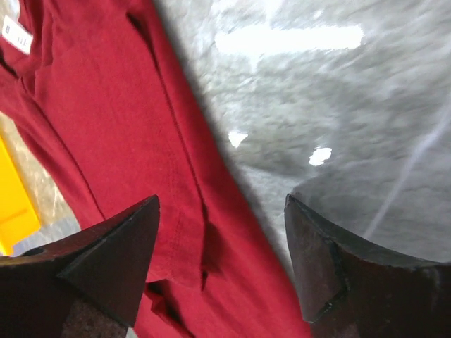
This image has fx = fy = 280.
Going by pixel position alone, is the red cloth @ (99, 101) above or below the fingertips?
Above.
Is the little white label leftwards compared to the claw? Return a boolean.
True
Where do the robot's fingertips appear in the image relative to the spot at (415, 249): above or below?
Above.
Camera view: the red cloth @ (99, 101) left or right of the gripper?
Left.
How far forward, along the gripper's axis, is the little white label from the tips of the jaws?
6.1 in.
